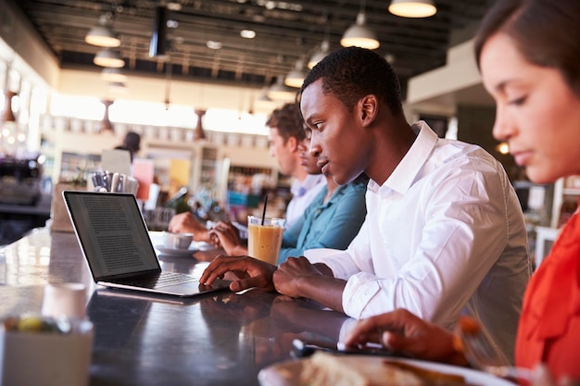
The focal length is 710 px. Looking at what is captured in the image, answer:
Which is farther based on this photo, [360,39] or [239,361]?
[360,39]

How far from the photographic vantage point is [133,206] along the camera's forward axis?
2113mm

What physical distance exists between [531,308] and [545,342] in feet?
0.26

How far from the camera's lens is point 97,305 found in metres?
1.54

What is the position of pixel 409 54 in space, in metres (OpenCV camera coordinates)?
(2.34, -2.71, 13.80)

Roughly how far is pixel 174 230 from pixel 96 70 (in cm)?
1363

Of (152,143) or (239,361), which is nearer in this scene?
(239,361)

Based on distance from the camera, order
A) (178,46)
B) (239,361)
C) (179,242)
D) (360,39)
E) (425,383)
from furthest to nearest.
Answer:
(178,46), (360,39), (179,242), (239,361), (425,383)

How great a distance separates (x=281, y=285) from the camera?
72.6 inches

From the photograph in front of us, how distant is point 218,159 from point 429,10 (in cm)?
1048

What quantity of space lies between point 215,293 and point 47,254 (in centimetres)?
87

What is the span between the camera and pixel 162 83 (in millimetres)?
16094

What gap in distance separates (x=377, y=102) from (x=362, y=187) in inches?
34.9

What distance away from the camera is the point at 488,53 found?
43.2 inches

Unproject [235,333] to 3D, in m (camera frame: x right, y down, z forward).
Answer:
(-0.10, 0.27, 1.35)

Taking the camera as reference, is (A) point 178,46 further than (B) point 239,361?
Yes

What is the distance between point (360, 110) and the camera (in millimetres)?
1954

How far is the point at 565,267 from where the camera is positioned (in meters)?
1.09

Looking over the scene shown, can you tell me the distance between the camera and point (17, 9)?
1077 centimetres

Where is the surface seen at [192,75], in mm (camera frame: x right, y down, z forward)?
(-2259, -2720, 16344)

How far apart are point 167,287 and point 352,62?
80 cm

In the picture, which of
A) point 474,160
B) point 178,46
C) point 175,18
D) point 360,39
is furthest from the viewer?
point 178,46

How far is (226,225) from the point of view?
9.64ft
